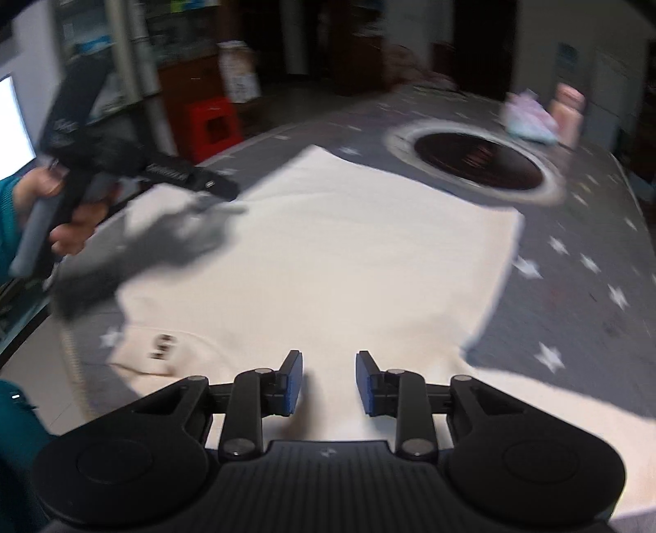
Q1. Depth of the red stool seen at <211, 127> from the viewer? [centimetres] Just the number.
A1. 176

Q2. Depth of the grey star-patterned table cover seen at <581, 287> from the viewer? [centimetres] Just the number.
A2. 23

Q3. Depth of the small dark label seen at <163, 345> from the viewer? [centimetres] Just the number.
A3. 19

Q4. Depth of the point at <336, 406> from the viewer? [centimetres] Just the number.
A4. 17

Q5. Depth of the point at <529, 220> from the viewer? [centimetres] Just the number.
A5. 30

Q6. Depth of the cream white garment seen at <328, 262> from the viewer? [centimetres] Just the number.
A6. 26

